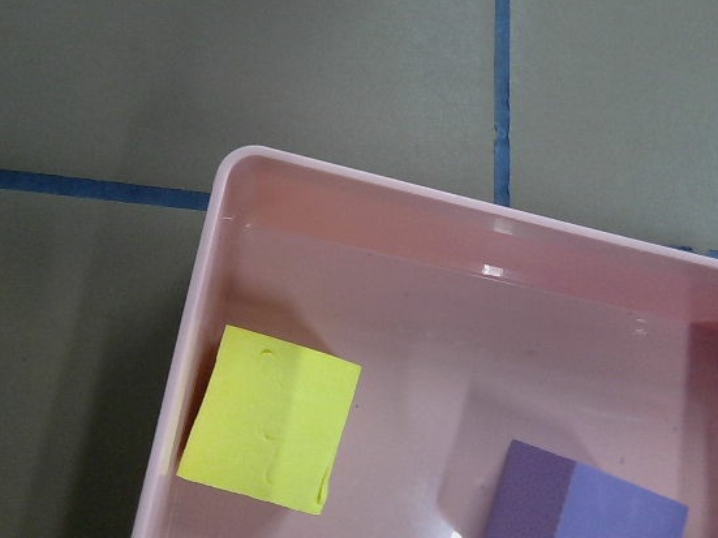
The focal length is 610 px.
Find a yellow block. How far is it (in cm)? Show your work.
Position in the image: (272, 414)
Opposite edges: (249, 495), (291, 343)
Size in pixels = √((291 - 249)² + (495 - 343)²) = 158 px
Actual size ≈ 6.2 cm
Distance = focal length · actual size / size in pixels = 610 · 6.2 / 158 = 23.9 cm
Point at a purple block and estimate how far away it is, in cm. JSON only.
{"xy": [553, 495], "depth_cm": 27.6}
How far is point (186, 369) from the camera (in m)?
0.218
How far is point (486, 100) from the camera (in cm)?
36.5
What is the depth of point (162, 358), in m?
0.307
